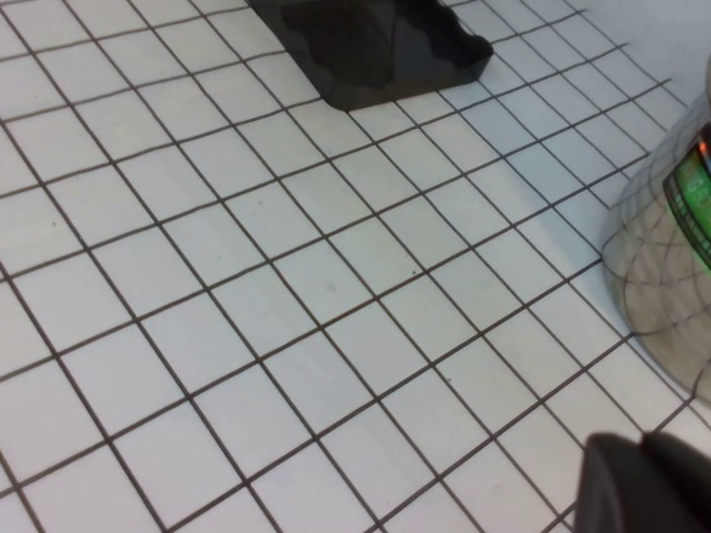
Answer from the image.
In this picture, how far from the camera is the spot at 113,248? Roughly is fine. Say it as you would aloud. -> thirty-eight centimetres
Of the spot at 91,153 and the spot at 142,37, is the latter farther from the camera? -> yes
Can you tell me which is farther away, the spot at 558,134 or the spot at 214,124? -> the spot at 558,134
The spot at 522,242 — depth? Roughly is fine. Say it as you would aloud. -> forty-seven centimetres
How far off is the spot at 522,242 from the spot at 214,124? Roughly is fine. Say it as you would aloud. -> twenty-one centimetres
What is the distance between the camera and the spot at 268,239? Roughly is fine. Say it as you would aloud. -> forty-one centimetres
